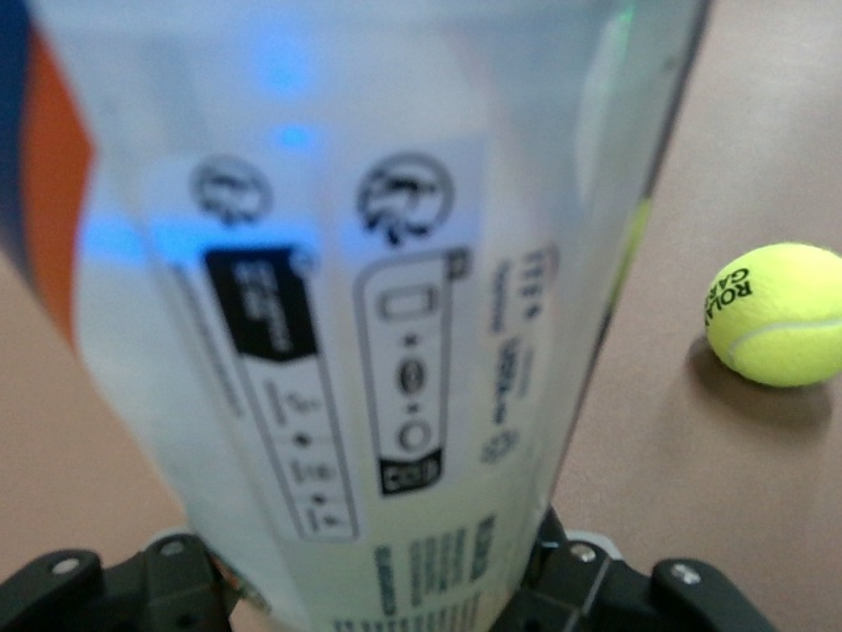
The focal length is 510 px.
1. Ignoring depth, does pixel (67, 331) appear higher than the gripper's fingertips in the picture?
Yes
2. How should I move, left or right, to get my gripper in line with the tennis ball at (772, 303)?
Right
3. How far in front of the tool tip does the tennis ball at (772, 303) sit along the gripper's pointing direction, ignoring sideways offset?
About 68 mm
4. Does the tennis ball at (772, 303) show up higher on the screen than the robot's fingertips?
Yes
